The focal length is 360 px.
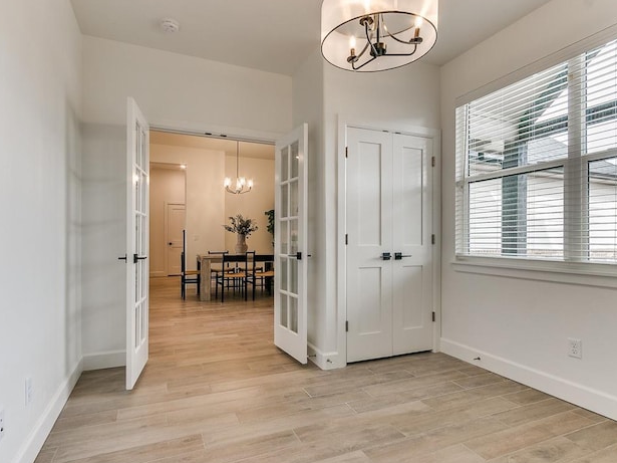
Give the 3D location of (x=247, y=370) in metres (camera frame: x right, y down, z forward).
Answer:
(-0.51, 1.15, 2.99)

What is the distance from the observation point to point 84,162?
300 centimetres

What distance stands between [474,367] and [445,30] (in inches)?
111

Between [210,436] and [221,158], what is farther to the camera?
[221,158]

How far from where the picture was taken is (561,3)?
2.51 metres

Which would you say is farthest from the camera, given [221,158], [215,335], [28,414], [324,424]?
[221,158]

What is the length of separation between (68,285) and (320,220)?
1.98 meters

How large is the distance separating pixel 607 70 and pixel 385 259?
2.00 meters

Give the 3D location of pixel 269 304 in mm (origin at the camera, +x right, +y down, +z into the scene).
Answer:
(-638, 1195, 5861)

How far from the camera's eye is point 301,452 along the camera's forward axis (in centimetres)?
184

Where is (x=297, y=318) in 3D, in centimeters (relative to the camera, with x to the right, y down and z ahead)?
(-10, 78, 321)

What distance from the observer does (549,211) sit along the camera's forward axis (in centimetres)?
261

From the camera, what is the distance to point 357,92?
3217 mm

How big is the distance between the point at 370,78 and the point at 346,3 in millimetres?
1698

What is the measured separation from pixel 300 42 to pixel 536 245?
2521 millimetres

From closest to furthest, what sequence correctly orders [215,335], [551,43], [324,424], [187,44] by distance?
[324,424], [551,43], [187,44], [215,335]

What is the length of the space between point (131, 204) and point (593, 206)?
3.13m

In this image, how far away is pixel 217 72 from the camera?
3.48 meters

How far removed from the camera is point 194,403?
239 cm

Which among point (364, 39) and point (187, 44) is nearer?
point (364, 39)

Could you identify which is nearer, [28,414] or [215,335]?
[28,414]

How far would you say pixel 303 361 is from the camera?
307 centimetres

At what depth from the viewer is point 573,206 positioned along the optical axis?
2.45 meters
